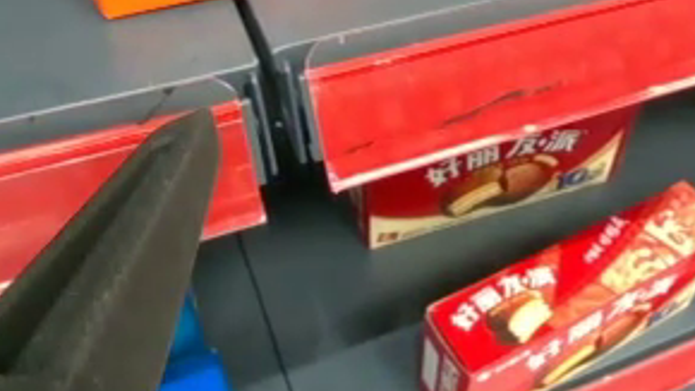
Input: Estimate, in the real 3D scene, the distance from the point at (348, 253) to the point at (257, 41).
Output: 459 mm
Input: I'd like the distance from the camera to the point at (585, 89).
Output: 268 mm
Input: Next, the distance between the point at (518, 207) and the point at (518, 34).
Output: 485 mm
